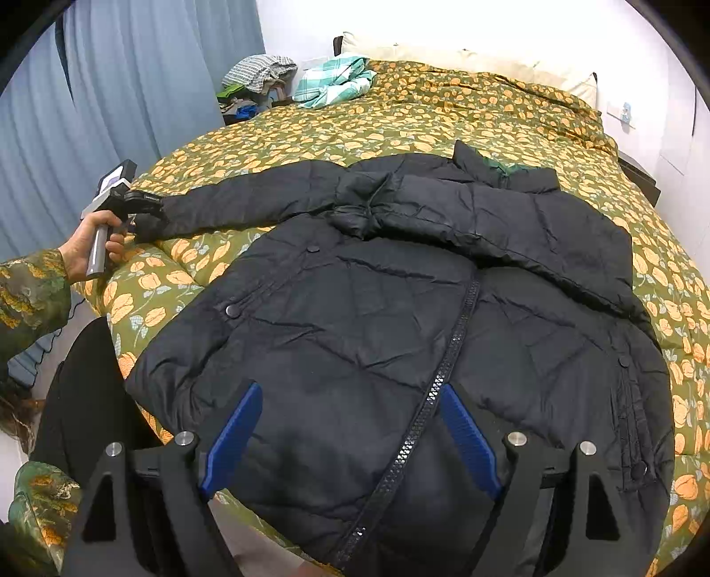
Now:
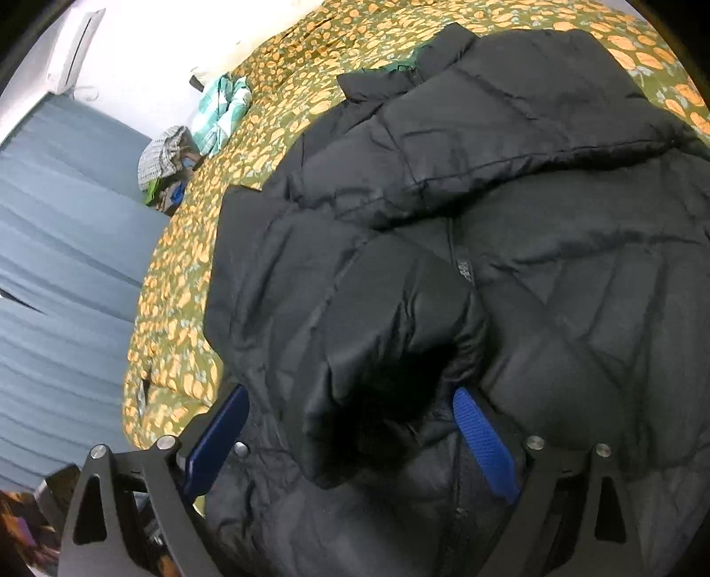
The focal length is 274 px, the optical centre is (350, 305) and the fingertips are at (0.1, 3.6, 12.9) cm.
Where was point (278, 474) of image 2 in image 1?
[264, 338]
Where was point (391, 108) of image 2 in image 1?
[479, 188]
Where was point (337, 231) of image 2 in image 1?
[412, 224]
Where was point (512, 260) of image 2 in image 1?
[505, 298]
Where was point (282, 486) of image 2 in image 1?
[264, 346]
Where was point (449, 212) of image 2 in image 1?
[478, 263]
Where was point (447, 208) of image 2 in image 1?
[480, 259]
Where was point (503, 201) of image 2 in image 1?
[513, 274]
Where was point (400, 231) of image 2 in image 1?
[447, 252]
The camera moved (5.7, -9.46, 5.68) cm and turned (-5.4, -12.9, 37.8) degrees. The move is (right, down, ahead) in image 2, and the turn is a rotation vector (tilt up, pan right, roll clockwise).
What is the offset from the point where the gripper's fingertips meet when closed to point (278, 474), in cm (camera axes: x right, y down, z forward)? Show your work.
Same point in image 1: (264, 338)
Lens distortion: too large to triangulate
Depth: about 16.5 cm
Right of the camera: about -5.2 cm
Down from the camera: about 12.2 cm
From the fingertips = (right, down, depth) - fingertips = (-5.2, 12.2, 16.5) - (0.1, 3.6, 12.9) = (-5.3, 8.6, 3.6) cm
Between the fingers? no
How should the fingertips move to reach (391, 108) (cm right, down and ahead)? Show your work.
Same point in image 1: (479, 188)
Lens distortion: too large to triangulate
Depth: about 17.4 cm
Right of the camera: about 3.2 cm
Down from the camera: about -15.7 cm
From the fingertips = (right, down, depth) - fingertips = (3.2, -15.7, 17.4) - (0.1, 3.6, 12.9) = (3.1, -19.3, 4.5) cm
Between the fingers? no
